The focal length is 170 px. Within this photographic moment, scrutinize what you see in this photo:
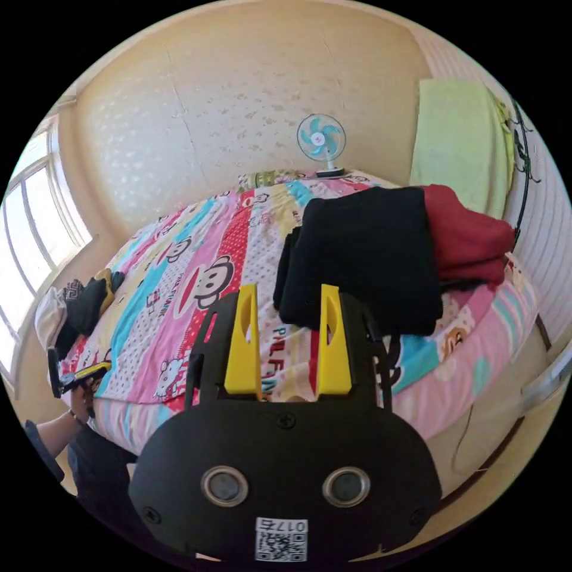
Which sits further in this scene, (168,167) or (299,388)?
(168,167)

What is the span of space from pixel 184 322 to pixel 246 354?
0.332 metres

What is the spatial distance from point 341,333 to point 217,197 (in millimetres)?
1499

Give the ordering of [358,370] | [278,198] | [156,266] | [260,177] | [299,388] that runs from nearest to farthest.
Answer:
1. [358,370]
2. [299,388]
3. [156,266]
4. [278,198]
5. [260,177]

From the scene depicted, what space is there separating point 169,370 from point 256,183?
4.205 ft

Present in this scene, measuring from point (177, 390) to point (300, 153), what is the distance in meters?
1.597

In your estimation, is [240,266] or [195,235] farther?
[195,235]

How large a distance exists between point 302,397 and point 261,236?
46.2 centimetres

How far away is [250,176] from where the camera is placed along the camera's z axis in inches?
43.72

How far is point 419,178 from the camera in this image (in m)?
1.132

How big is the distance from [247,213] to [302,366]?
2.341ft

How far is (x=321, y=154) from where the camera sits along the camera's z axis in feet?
3.207

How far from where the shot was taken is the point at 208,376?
62 millimetres

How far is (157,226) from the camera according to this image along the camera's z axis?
3.670 ft

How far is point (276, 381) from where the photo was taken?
0.195m

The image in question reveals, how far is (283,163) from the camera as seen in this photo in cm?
115.2

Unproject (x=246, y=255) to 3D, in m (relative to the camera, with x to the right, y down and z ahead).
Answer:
(-0.115, -0.106, 0.458)

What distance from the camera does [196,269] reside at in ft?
1.561

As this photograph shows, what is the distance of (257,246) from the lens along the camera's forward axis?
479 millimetres

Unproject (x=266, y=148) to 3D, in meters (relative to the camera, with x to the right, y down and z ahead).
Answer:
(-0.168, -1.153, 1.045)

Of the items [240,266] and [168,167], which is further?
[168,167]

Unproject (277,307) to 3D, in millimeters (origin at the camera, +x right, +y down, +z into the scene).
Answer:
(-16, 26, 292)

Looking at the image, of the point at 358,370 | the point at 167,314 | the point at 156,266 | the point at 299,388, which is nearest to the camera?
the point at 358,370
